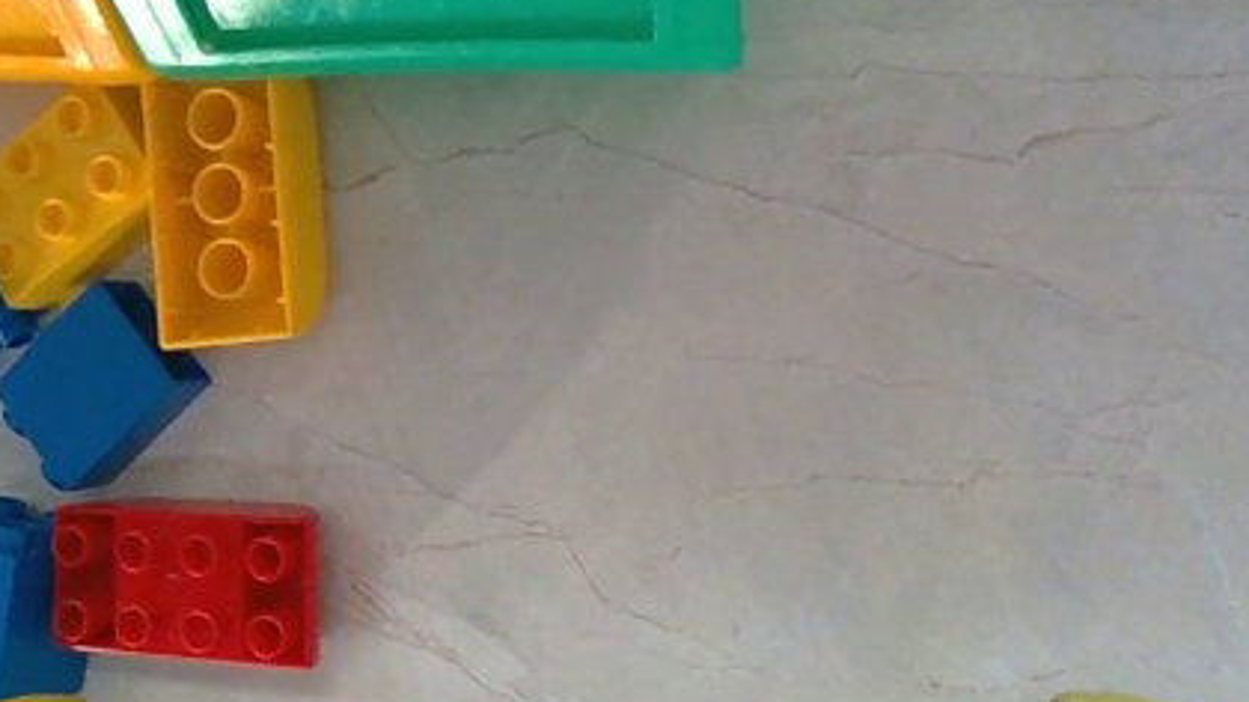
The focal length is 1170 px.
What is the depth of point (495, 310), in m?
0.252
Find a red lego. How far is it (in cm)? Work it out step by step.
Position in the image: (191, 584)
Opposite edges: (183, 658), (188, 504)
Size in the image = √((188 - 183)² + (658 - 504)²) = 154 px
Real size ≈ 3.3 cm
Depth = focal length · real size / size in the image = 1170 · 3.3 / 154 = 25.1 cm
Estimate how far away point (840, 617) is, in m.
0.232
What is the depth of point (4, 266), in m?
0.263
